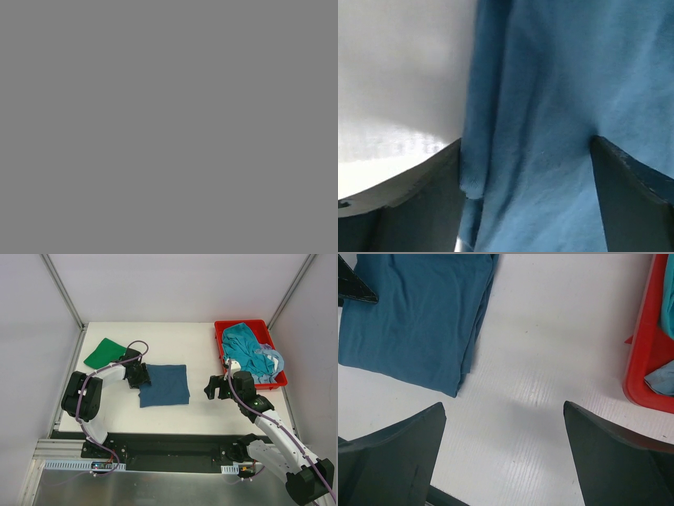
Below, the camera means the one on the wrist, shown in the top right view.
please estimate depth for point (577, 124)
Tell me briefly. The camera is 137 mm from point (577, 124).
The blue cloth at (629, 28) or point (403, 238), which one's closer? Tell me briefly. Point (403, 238) is in front.
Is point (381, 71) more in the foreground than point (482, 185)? yes
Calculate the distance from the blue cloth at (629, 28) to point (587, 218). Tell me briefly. That's roughly 105 mm.
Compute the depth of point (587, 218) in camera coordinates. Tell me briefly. The depth is 175 mm.
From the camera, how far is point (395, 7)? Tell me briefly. The camera is 107 mm from point (395, 7).
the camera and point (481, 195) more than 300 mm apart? no
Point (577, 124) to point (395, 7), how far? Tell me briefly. Straight line: 84 mm.
